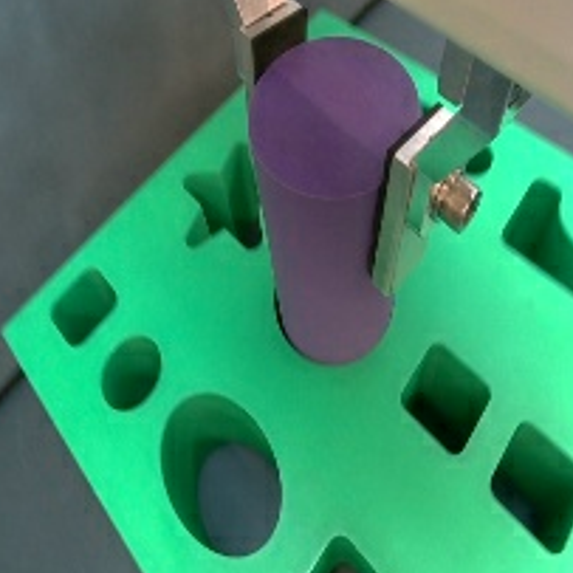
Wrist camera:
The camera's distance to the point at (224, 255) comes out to 0.208 m.
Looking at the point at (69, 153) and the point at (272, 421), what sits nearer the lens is the point at (272, 421).
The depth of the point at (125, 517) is 0.163 m.
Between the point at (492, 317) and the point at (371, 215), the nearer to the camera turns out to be the point at (371, 215).
